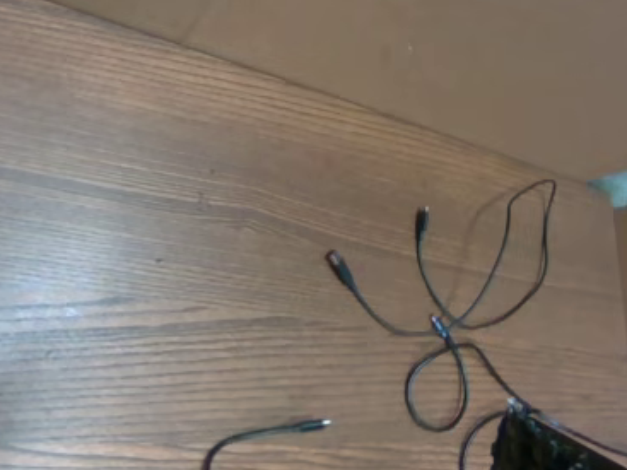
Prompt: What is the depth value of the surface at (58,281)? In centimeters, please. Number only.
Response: 43.0

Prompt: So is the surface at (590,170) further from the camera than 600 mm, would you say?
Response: yep

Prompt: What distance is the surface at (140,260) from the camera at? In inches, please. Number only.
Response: 18.7

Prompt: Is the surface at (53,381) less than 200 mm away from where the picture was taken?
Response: nope

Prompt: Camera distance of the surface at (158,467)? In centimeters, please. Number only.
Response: 44.8

